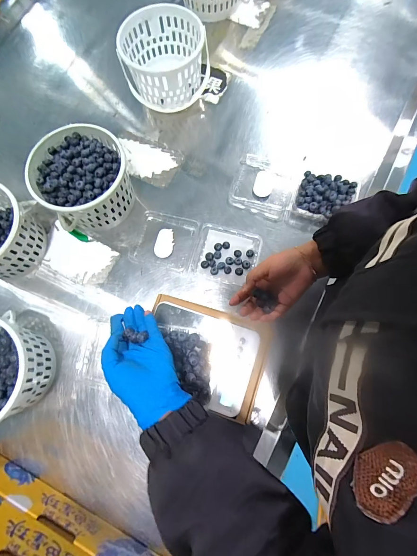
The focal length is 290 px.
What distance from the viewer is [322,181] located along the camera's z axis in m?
0.59

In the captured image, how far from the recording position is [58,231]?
0.63 meters

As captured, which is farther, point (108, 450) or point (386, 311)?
point (108, 450)

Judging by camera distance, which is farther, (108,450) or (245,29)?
(245,29)

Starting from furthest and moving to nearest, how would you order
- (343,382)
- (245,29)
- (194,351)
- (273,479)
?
(245,29), (194,351), (273,479), (343,382)

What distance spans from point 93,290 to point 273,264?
0.37 meters

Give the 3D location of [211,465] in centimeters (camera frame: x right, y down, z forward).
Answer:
(0.3, 17.1, 26.3)

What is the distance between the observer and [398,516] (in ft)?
0.46

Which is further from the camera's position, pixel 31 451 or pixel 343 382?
pixel 31 451

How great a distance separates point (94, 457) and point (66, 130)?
23.88 inches

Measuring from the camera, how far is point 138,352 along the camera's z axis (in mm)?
365

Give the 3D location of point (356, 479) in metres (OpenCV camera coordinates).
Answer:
(0.085, 0.116, 0.166)

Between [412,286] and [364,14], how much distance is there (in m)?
0.96

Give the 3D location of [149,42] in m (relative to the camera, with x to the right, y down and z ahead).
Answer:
(-0.138, -0.546, 0.668)

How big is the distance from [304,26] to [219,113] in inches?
13.19

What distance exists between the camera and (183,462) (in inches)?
10.41

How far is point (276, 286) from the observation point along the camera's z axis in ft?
1.46

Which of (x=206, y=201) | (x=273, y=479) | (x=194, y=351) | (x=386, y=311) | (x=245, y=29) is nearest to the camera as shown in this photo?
(x=386, y=311)

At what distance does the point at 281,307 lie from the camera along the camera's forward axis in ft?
1.46

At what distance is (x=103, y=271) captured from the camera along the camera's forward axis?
595 millimetres

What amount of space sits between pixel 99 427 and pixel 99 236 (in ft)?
1.23

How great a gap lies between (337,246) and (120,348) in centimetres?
32.9

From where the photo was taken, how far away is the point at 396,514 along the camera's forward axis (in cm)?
14.0
